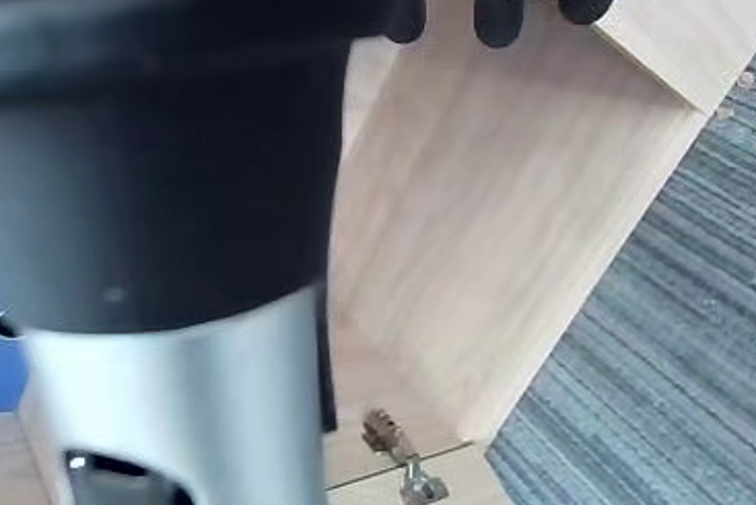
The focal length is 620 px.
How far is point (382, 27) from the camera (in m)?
0.062
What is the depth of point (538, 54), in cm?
66.6
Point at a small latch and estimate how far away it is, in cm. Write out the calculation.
Location: (421, 489)
Edges: (365, 417), (431, 501)
Size in the image = sqrt((431 - 365)^2 + (501 - 417)^2) = 107 px
Actual size: about 9.5 cm
Depth = focal length * actual size / size in the image = 620 * 9.5 / 107 = 55.0 cm
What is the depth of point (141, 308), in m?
0.050
